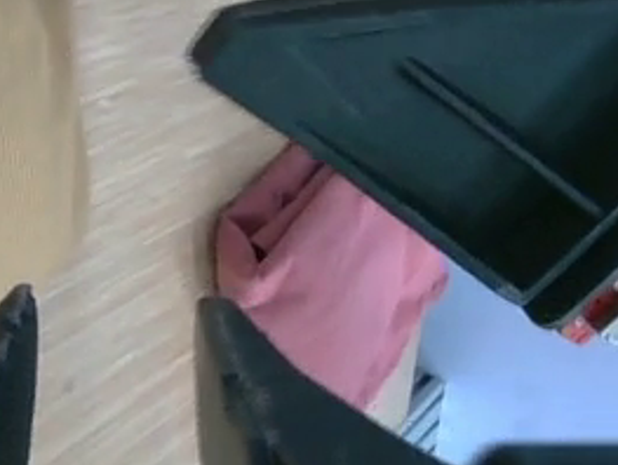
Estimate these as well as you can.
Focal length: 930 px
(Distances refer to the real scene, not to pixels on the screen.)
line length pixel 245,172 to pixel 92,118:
12 cm
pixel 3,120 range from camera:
25 cm
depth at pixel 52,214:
28 cm
